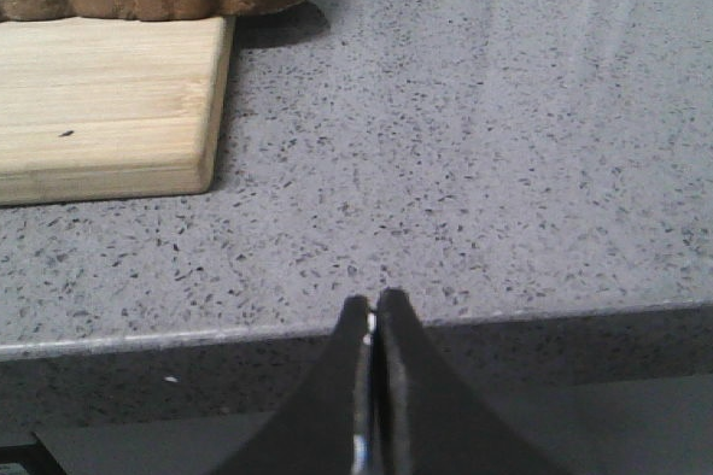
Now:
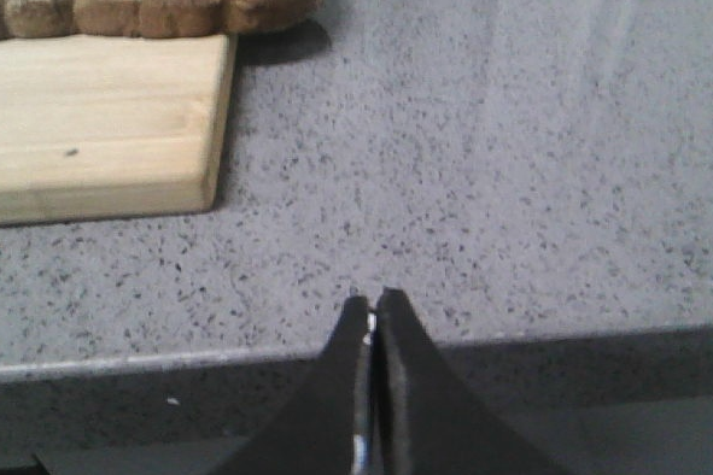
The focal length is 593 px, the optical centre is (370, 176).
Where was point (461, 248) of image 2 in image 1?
[460, 229]
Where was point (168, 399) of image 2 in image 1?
[166, 377]
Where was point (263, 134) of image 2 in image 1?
[261, 116]
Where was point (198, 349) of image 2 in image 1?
[196, 327]
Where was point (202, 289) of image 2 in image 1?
[199, 269]
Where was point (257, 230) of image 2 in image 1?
[255, 211]
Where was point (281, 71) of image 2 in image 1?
[279, 53]
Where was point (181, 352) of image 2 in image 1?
[179, 331]
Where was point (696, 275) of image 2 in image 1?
[696, 254]
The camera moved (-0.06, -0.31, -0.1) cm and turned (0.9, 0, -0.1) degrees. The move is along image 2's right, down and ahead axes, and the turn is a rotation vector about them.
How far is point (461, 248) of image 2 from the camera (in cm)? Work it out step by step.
Same point in image 1: (460, 229)
Lens distortion: small
Corrected for the turn = (460, 229) rotated by (-0.9, 0, 0.1) degrees = (460, 239)
Disparity in y = 239 - 248 = -9 px, too small to triangulate
Estimated depth ≈ 17.7 cm
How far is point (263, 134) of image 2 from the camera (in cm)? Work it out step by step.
Same point in image 1: (261, 116)
Lens distortion: small
Corrected for the turn = (261, 116) rotated by (-0.9, 0, 0.1) degrees = (261, 125)
Disparity in y = 125 - 134 = -9 px, too small to triangulate
Estimated depth ≈ 22.1 cm
